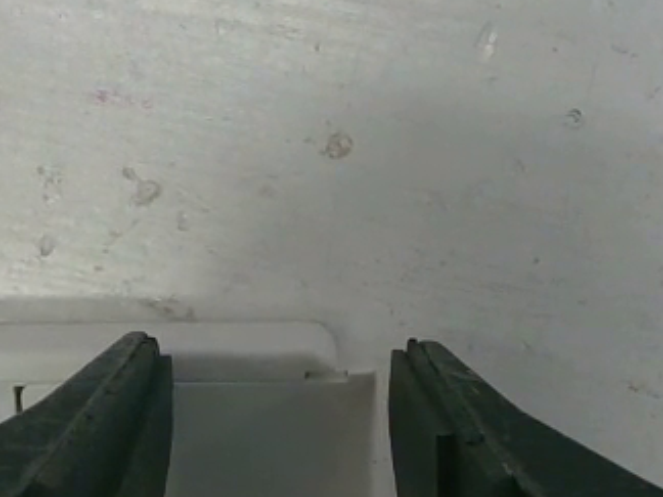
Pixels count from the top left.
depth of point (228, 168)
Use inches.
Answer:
Roughly 7 inches
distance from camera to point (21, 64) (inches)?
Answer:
Roughly 6 inches
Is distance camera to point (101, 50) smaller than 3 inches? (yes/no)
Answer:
No
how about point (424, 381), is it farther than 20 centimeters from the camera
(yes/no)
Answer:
No
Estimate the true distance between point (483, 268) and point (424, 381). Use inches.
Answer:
Roughly 2 inches
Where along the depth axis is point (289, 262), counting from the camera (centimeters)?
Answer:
Roughly 17 centimeters
